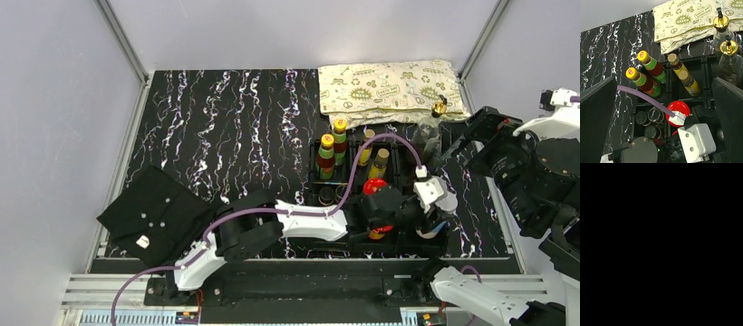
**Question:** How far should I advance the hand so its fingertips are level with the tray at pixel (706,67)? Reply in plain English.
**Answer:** For the fingertips to be even with the tray at pixel (706,67), the arm must advance 25.3 cm.

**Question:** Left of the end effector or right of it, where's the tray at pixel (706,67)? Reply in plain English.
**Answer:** Compared with the jaws, the tray at pixel (706,67) is off to the right.

